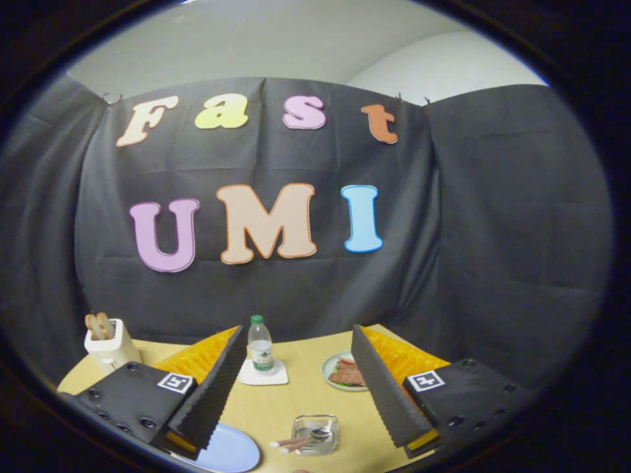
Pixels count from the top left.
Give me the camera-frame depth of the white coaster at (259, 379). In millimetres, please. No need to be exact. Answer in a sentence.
The white coaster at (259, 379) has a depth from the camera of 446 millimeters.
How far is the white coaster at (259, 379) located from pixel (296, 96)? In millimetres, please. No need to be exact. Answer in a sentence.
The actual distance between the white coaster at (259, 379) and pixel (296, 96) is close to 1310 millimeters.
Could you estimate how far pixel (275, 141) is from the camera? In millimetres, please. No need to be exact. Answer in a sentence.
From the viewpoint of this photo, pixel (275, 141) is 799 millimeters away.
